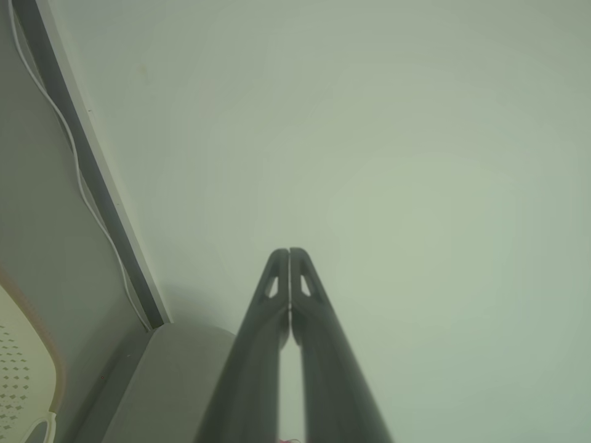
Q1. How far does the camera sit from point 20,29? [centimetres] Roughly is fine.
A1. 53

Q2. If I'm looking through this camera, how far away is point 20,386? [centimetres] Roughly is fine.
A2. 39

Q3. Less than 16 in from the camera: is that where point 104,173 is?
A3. No

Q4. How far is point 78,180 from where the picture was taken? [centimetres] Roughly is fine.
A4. 65

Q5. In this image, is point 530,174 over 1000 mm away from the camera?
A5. No

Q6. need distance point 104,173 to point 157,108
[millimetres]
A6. 204

